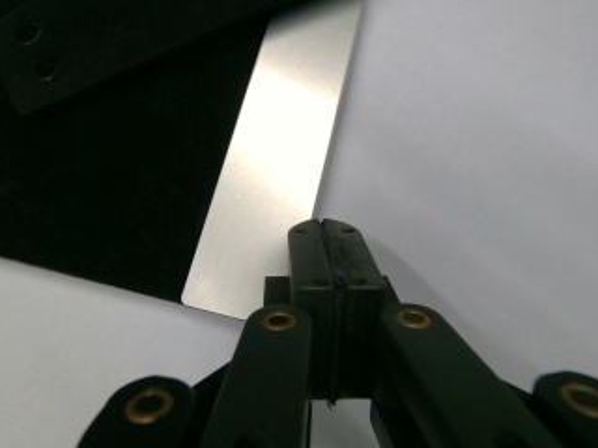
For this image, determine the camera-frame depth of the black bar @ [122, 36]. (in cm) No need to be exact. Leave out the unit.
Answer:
13
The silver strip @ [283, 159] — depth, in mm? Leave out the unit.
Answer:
127
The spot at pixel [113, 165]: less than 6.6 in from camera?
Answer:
yep
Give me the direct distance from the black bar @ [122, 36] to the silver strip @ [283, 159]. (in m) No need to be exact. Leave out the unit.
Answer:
0.07
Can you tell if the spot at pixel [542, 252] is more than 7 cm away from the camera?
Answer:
yep
